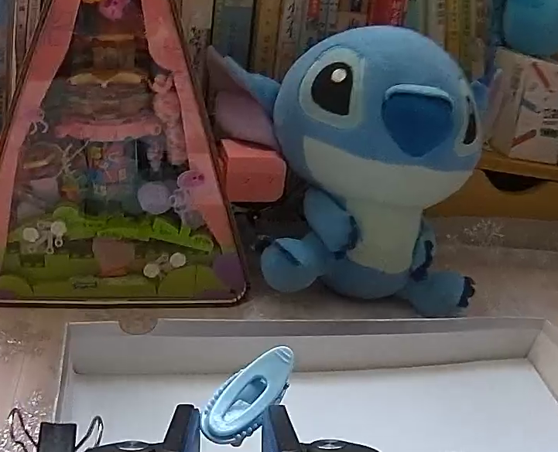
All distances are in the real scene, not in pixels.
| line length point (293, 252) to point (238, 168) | 6.7cm |
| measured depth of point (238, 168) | 37.9cm |
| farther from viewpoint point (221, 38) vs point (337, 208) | Point (221, 38) |
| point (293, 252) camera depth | 36.0cm |
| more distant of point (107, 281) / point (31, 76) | Point (107, 281) |
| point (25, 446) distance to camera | 23.8cm |
